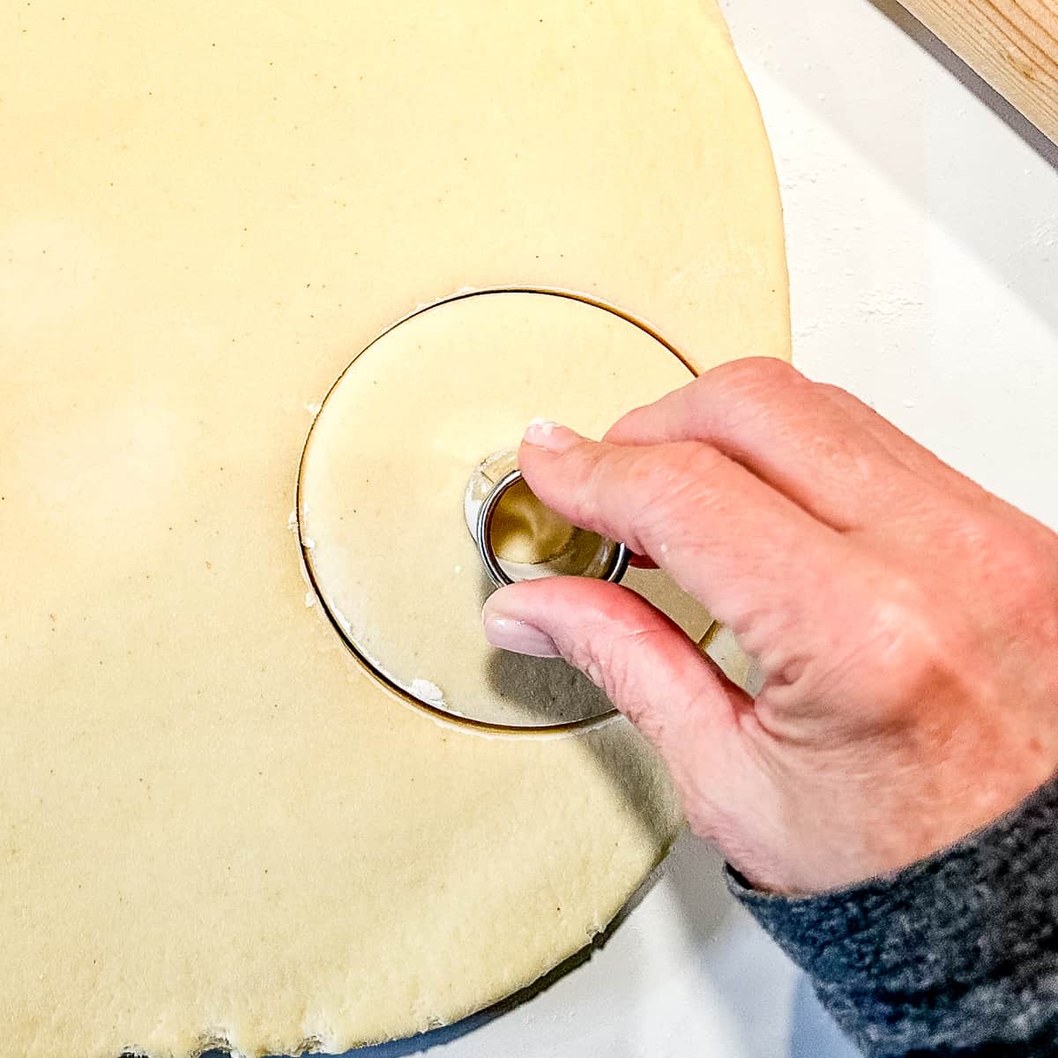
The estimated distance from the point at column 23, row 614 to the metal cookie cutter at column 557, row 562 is 88 mm.
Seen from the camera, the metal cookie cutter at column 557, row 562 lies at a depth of 243 mm.
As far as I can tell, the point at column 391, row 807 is 239 mm from the camera.
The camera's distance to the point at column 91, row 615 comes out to 236 mm.
